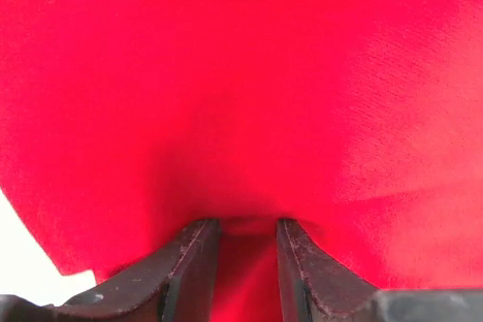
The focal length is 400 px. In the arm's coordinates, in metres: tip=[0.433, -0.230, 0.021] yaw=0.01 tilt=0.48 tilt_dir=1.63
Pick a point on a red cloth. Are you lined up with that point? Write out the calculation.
Red cloth: at (376, 84)
Where the gripper would land: (243, 218)
Gap right in the image ≈ 0.043 m
Gap up in the image ≈ 0.051 m
Image right, in the arm's axes = (cos(yaw), sin(yaw)) = (cos(0.01), sin(0.01)) = (1.000, 0.010)
Image up, in the arm's axes = (-sin(yaw), cos(yaw)) = (-0.010, 1.000)
Move = gap right · image right + gap up · image up = 0.043 · (1.000, 0.010) + 0.051 · (-0.010, 1.000) = (0.042, 0.051) m
New position = tip + move = (0.433, -0.230) + (0.042, 0.051) = (0.475, -0.179) m
Distance to move = √(0.042² + 0.051²) = 0.066 m
Lined up (within 0.02 m)? 0.066 ≥ 0.02, so no
